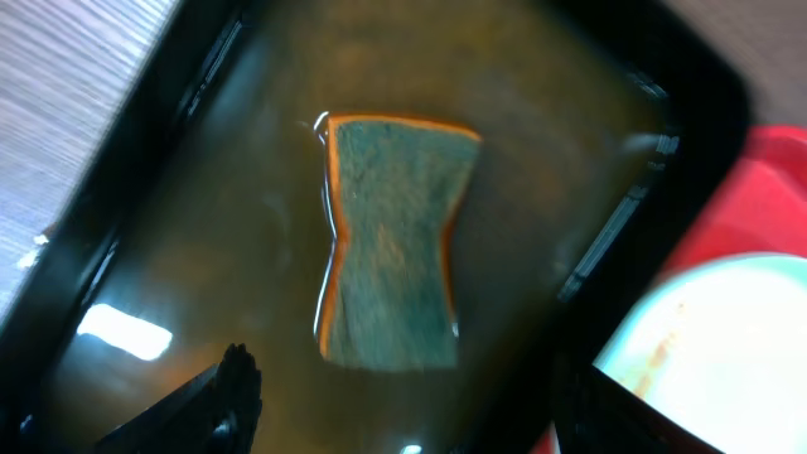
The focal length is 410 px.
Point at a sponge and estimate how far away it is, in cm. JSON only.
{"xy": [401, 159], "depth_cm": 14.1}
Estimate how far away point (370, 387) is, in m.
0.188
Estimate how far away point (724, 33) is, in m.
0.190
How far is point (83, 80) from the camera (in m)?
0.148
